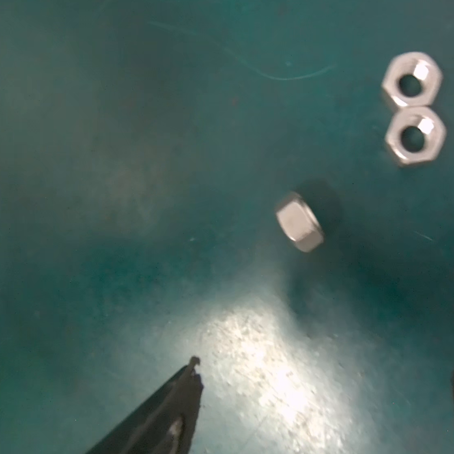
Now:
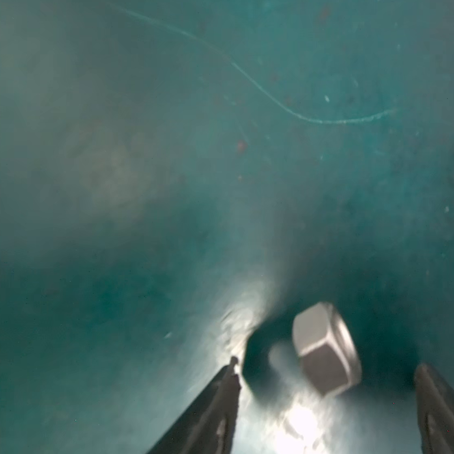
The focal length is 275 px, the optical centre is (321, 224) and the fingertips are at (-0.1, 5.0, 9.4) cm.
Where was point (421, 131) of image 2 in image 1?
[353, 77]
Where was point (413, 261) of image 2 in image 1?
[356, 165]
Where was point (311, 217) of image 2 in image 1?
[284, 144]
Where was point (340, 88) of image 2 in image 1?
[297, 56]
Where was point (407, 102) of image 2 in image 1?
[341, 59]
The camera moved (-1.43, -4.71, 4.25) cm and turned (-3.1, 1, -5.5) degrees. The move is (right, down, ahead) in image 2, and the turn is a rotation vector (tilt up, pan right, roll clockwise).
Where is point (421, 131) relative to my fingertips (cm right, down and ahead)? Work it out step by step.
In image 1: (353, 77)
Lens distortion: small, but non-square pixels can throw off triangulation
Estimated depth ≈ 9.6 cm
Right of the camera ≈ 3.5 cm
Down from the camera ≈ -3.1 cm
Offset = (right, down, depth) − fingertips = (3.5, -3.1, 9.6) − (-0.1, 5.0, 9.4) = (3.6, -8.1, 0.2) cm
Between the fingers? no
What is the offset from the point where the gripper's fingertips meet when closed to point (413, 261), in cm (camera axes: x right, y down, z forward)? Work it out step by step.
In image 1: (356, 165)
Lens distortion: small
With the camera's turn undone = (356, 165) rotated by (3.1, -1, 5.5) degrees = (358, 153)
Parallax in y = 153 − 261 = -108 px
Pixels from centre = 153 − 224 = -71 px
Depth = (focal length × move down − pixels from centre × move ahead) / parallax = (275 × (-4.71) − (-71) × 4.25) / (-108) = (-1295.25 − (-301.75)) / (-108) = -993.5 / (-108) = 9.2 cm
Right of the camera = (x − centre x) × depth / focal length = (413 − 321) × 9.2 / 275 = 3.1 cm
Down from the camera = (y − centre y) × depth / focal length = (261 − 224) × 9.2 / 275 = 1.2 cm
Offset = (right, down, depth) − fingertips = (3.1, 1.2, 9.2) − (-0.1, 5.0, 9.4) = (3.2, -3.8, -0.2) cm
Between the fingers? no
